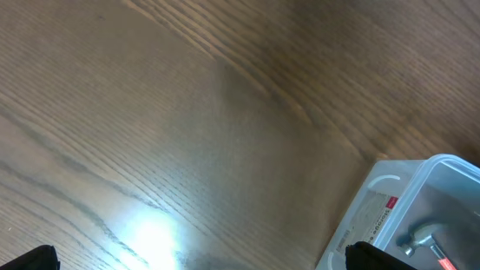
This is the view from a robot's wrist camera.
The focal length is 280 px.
how far to the orange label at pixel (446,264) from the fingertips
[A] 0.18m
[B] 0.38m
[C] 0.09m
Answer:
[B] 0.38m
What is the remaining forward travel for the fingers to reach the container at pixel (415,194)?
[A] 0.22m
[B] 0.36m
[C] 0.14m
Answer:
[C] 0.14m
What lateral offset do the fingertips have to make up to be aligned with the container at pixel (415,194)?
[A] 0.18m right
[B] 0.18m left
Answer:
[A] 0.18m right
